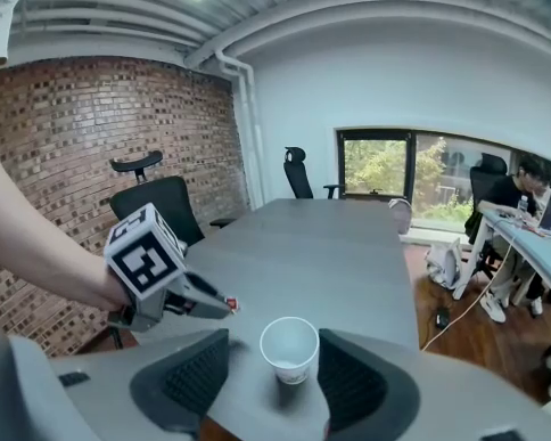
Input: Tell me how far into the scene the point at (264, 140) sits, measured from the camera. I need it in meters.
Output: 2.360
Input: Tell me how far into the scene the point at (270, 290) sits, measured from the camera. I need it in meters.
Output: 0.449
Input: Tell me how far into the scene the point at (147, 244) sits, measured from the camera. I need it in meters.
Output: 0.140
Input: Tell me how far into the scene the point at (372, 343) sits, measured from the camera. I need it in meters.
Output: 0.058
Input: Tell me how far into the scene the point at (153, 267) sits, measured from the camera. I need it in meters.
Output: 0.145
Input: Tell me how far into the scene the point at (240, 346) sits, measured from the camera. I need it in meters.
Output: 0.288
